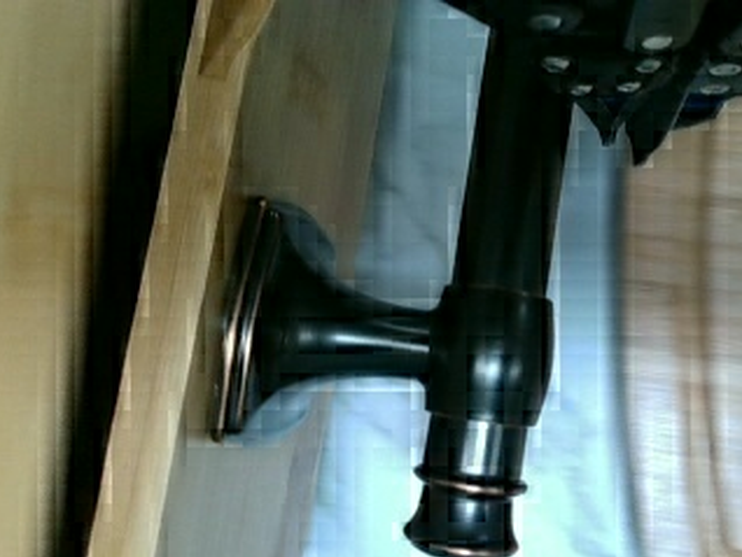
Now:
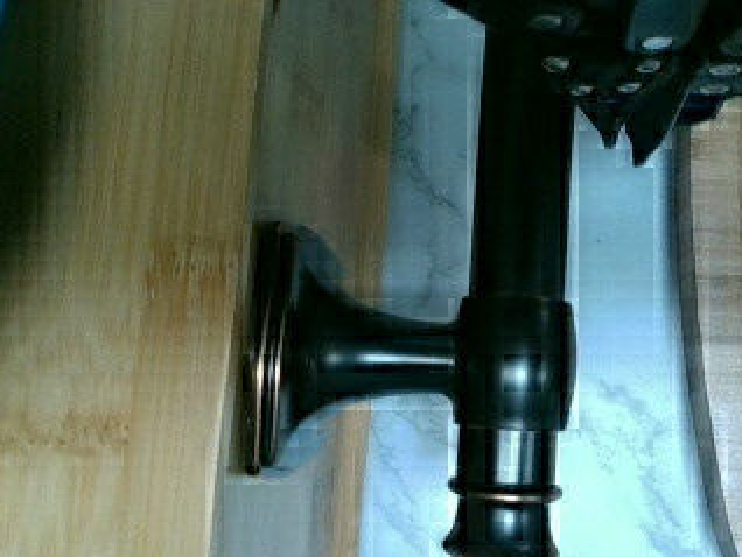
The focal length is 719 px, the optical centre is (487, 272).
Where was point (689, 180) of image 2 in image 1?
[631, 187]
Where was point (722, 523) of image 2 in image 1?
[637, 531]
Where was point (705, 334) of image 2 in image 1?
[635, 341]
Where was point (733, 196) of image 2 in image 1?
[674, 206]
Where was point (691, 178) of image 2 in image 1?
[633, 185]
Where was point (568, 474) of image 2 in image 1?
hidden
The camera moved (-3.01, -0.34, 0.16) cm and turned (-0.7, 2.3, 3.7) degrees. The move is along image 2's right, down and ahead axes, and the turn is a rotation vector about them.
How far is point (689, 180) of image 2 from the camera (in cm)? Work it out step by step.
In image 1: (631, 187)
Lens distortion: small
With the camera's turn undone = (631, 187) rotated by (0.7, -2.3, -3.7) degrees = (595, 171)
Disparity in x = 595 - 689 = -94 px
Pixels from centre = 595 - 487 = 108 px
Depth = (focal length * move right - pixels from centre * move ahead) / disparity = (719 * (-3.01) - 108 * 0.16) / (-94) = (-2164.19 - 17.28) / (-94) = -2181.47 / (-94) = 23.2 cm
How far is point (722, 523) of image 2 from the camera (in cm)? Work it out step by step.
In image 1: (637, 531)
Lens distortion: small
With the camera's turn undone = (637, 531) rotated by (0.7, -2.3, -3.7) degrees = (622, 510)
Disparity in x = 622 - 722 = -100 px
Pixels from centre = 622 - 487 = 135 px
Depth = (focal length * move right - pixels from centre * move ahead) / disparity = (719 * (-3.01) - 135 * 0.16) / (-100) = (-2164.19 - 21.6) / (-100) = -2185.79 / (-100) = 21.9 cm
